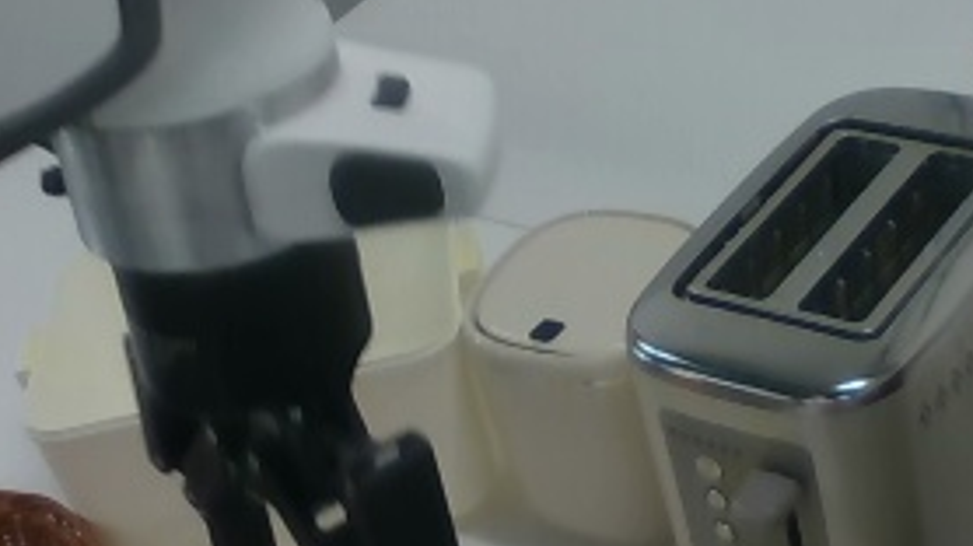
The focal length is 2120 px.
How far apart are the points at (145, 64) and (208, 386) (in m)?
0.111
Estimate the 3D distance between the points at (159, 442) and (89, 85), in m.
0.221
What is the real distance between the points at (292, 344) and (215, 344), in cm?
2.3
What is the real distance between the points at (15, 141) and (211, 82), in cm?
6.3
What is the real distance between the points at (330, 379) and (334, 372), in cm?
0.2
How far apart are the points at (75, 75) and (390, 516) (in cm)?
17.4
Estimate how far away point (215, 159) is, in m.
0.594
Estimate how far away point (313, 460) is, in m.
0.652
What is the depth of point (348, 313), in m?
0.651
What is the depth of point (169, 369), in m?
0.640
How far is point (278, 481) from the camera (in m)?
0.664
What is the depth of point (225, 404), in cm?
64.0
